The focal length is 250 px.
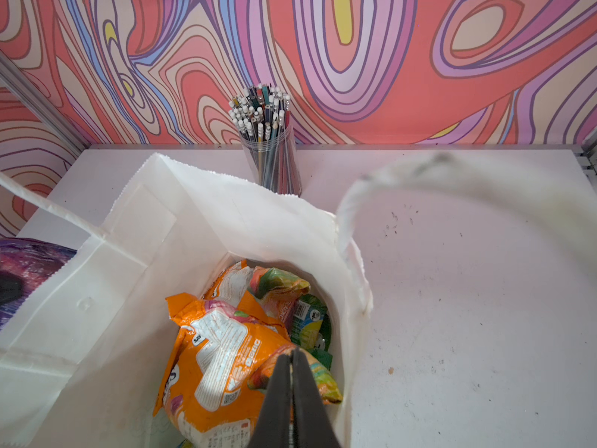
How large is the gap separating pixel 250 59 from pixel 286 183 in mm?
233

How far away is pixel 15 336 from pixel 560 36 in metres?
0.658

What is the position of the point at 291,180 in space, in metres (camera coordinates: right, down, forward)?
(-0.014, -0.072, 0.450)

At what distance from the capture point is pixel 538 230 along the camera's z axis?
399 millimetres

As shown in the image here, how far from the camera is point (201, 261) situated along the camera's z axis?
25.6cm

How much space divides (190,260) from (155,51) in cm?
46.3

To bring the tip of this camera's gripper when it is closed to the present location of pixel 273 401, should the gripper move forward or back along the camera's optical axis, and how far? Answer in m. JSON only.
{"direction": "back", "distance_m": 0.026}

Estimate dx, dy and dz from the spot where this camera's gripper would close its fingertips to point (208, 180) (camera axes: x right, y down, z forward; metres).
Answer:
(-0.058, -0.079, 0.079)

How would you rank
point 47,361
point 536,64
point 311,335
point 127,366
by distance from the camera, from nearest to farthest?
point 47,361
point 127,366
point 311,335
point 536,64

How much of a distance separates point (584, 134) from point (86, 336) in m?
0.765

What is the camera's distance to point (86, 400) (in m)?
0.169

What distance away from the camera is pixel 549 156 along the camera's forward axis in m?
0.464

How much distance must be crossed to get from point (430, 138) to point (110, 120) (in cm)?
77.5

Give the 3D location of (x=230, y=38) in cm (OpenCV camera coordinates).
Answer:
(-12.4, -31.3, 44.5)

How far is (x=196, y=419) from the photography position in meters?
0.173

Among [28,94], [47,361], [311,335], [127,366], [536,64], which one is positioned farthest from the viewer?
[28,94]

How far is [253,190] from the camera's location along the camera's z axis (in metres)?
0.162

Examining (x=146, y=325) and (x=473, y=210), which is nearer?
(x=146, y=325)

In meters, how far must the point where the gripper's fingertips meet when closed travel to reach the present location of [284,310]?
0.182

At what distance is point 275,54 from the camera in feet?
1.491

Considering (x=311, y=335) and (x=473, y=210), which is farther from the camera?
(x=473, y=210)

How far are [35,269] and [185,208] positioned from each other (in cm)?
14.0

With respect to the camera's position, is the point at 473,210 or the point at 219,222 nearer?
the point at 219,222

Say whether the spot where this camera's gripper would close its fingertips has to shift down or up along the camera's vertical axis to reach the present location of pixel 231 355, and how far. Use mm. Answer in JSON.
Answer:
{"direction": "down", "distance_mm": 34}

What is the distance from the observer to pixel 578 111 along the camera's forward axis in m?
0.452

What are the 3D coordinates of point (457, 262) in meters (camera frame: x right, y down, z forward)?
(0.237, 0.054, 0.388)

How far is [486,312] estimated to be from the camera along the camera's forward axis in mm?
349
